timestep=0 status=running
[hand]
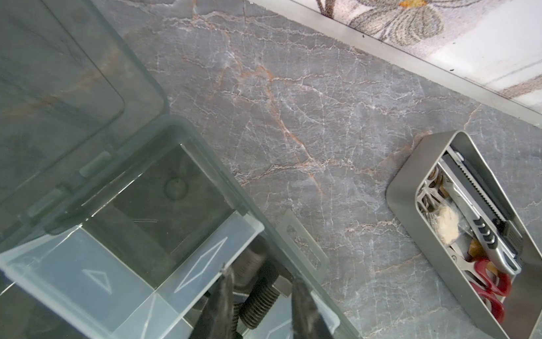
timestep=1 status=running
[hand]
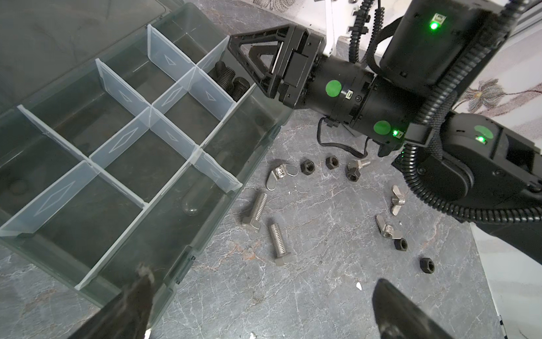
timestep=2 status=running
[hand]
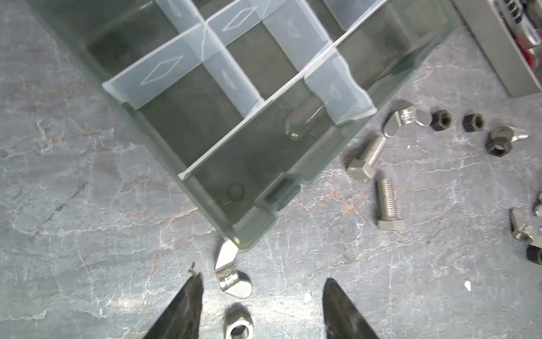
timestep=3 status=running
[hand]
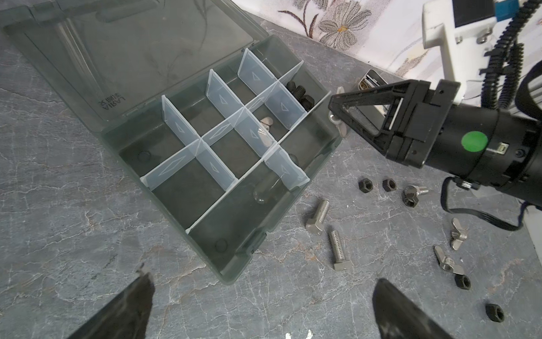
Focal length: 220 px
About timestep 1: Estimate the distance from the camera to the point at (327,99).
226 mm
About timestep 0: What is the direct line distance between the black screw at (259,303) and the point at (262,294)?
6 mm
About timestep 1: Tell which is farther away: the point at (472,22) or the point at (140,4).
The point at (140,4)
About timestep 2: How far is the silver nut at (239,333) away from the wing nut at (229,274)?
56 mm
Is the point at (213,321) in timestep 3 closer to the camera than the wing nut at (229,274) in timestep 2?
No
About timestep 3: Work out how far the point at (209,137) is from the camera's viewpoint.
266 mm
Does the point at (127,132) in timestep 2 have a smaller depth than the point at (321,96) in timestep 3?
Yes
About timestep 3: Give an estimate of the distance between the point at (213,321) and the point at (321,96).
333 mm
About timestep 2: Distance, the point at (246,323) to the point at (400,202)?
202 mm
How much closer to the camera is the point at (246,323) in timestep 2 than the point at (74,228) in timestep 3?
32 mm
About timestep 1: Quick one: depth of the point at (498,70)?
607 mm
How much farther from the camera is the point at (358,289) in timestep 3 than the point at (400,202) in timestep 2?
71 mm
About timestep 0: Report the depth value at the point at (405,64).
234 mm
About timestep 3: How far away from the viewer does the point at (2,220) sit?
204 mm
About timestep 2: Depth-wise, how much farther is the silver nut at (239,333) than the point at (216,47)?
50 mm
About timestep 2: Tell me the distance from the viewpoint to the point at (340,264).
235 mm
